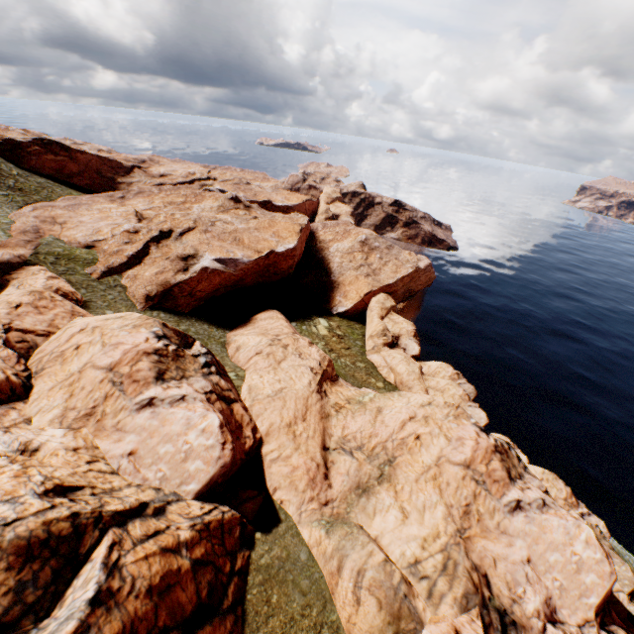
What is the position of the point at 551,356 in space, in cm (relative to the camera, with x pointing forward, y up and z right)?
(5122, -632, 3785)

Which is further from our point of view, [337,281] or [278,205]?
[278,205]

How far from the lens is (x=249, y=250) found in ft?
147

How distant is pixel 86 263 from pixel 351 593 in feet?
133

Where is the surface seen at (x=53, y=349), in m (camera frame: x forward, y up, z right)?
(22.67, -2.30, -18.81)

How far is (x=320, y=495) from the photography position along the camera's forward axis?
21.7m

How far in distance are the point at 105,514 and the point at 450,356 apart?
45.3 metres

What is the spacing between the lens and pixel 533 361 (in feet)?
163

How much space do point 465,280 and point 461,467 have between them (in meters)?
57.4

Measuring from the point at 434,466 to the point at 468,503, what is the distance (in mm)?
2976

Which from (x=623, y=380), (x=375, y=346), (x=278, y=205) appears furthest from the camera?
(x=278, y=205)

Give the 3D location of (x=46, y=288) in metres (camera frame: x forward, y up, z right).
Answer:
(28.44, 2.53, -24.31)

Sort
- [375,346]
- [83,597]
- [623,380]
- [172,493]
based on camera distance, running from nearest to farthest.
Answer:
1. [83,597]
2. [172,493]
3. [375,346]
4. [623,380]

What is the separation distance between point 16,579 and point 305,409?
1848 cm

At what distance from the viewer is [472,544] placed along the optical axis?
2000 cm

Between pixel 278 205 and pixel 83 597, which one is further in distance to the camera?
pixel 278 205

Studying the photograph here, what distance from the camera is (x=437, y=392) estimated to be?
36719 millimetres

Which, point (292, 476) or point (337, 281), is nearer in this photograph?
point (292, 476)

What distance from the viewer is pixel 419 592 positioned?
56.8 feet

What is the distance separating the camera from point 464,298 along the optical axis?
64.4 m

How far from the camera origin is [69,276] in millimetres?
34125

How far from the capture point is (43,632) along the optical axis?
31.6ft

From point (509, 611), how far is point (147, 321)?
29.7m
